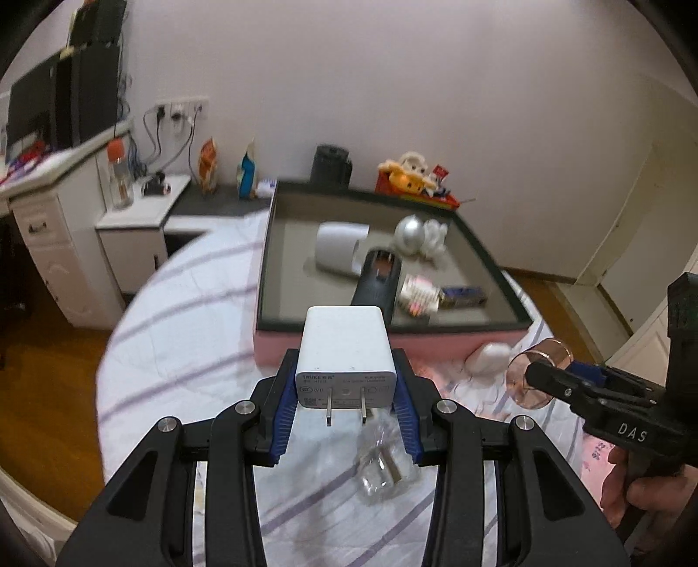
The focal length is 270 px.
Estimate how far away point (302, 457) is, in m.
0.161
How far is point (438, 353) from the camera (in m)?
0.234
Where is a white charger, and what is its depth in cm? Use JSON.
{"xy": [345, 369], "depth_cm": 9.5}
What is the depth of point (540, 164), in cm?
116.8
